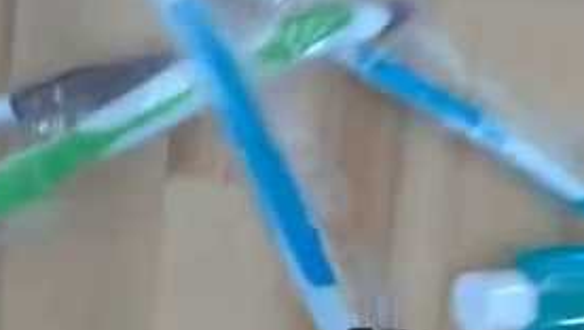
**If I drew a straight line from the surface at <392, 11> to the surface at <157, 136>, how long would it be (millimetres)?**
Approx. 83 mm

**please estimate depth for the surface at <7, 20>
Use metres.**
Approx. 0.188 m

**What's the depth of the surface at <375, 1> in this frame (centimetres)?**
Approx. 22.0 cm

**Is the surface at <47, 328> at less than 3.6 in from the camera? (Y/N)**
N

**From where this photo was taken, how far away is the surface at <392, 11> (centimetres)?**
Approx. 22.3 cm

